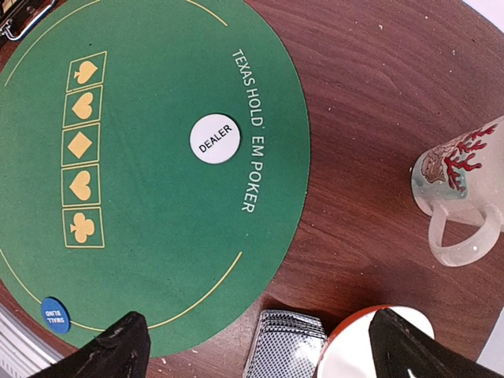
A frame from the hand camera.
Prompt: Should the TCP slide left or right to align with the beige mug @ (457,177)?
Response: right

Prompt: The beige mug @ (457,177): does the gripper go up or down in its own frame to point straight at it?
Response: up

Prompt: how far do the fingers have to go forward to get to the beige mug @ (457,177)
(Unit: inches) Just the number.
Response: 3.6

